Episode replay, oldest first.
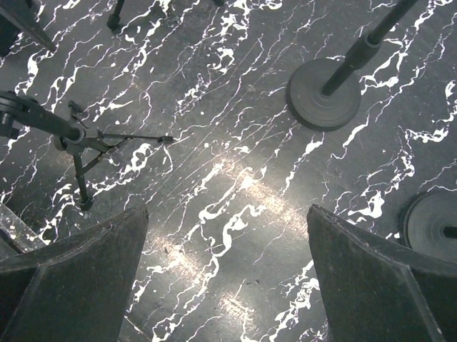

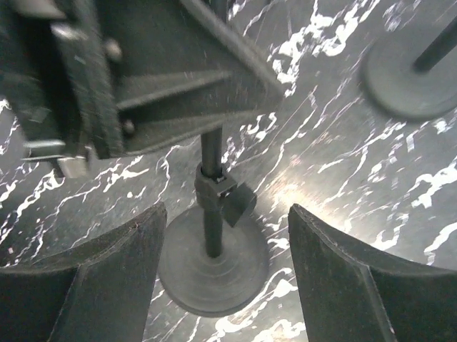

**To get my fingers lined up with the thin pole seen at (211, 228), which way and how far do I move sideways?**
left: 12 mm

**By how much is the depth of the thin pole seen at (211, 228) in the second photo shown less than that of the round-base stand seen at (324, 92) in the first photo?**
174 mm

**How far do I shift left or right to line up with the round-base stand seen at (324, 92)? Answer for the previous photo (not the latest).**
right: 137 mm

